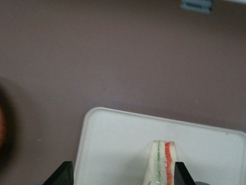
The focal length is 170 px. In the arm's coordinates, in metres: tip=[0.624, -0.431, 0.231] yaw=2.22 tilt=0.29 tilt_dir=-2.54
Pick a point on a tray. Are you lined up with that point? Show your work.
Tray: at (115, 146)
Spot straight below the gripper: (131, 144)
Offset right in the image ~ -0.036 m
Offset up in the image ~ -0.006 m
Image right, in the arm's axes = (cos(yaw), sin(yaw)) = (cos(2.22), sin(2.22)) = (-0.605, 0.797)
Image up, in the arm's axes = (-sin(yaw), cos(yaw)) = (-0.797, -0.605)
Move = offset right * image right + offset up * image up = -0.036 * (-0.605, 0.797) + (-0.006) * (-0.797, -0.605) = (0.027, -0.025) m
Goal = tip + move = (0.624, -0.431) + (0.027, -0.025) = (0.651, -0.456) m
Distance to move = sqrt(0.027**2 + (-0.025)**2) = 0.037 m
Lined up (within 0.02 m)? 0.037 >= 0.02, so no
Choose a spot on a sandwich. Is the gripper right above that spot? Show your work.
Sandwich: at (161, 177)
Spot straight below the gripper: (131, 144)
Offset right in the image ~ 0.063 m
Offset up in the image ~ -0.066 m
Image right, in the arm's axes = (cos(yaw), sin(yaw)) = (cos(2.22), sin(2.22)) = (-0.605, 0.797)
Image up, in the arm's axes = (-sin(yaw), cos(yaw)) = (-0.797, -0.605)
Move = offset right * image right + offset up * image up = 0.063 * (-0.605, 0.797) + (-0.066) * (-0.797, -0.605) = (0.014, 0.090) m
Goal = tip + move = (0.624, -0.431) + (0.014, 0.090) = (0.638, -0.341) m
Distance to move = sqrt(0.014**2 + 0.090**2) = 0.091 m
Lined up (within 0.02 m)? 0.091 >= 0.02, so no
